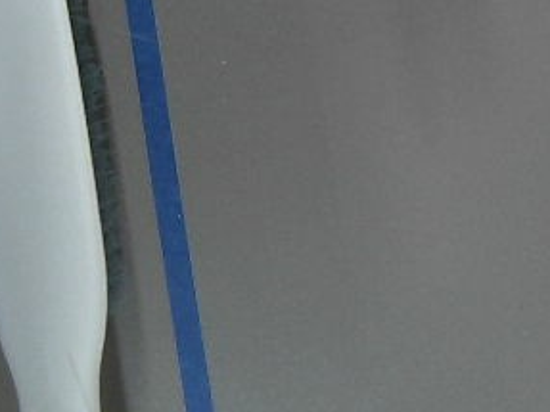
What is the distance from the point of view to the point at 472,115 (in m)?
0.336

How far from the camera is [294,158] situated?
1.099 ft

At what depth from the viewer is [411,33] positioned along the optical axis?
0.332 meters

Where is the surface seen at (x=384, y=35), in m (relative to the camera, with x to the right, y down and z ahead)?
(0.042, -0.065, 0.331)

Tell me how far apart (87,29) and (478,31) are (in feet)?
0.485

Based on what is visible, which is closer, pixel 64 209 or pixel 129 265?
pixel 64 209

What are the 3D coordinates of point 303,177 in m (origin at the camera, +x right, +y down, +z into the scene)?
(0.011, -0.011, 0.336)

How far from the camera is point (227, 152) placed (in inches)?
13.14

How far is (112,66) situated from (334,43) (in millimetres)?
83

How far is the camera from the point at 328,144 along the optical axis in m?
0.335

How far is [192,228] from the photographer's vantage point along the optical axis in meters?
0.336

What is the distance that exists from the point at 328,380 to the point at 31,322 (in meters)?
0.113

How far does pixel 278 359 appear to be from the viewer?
1.122 feet

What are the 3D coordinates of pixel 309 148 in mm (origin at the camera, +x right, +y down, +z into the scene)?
(13, -22, 335)

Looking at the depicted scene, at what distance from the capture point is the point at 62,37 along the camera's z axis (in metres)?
0.291

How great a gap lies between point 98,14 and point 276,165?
0.087 metres

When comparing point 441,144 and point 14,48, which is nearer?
point 14,48

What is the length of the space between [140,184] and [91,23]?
0.063 meters

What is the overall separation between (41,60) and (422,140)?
0.142 metres

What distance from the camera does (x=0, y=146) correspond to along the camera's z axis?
28.9 cm
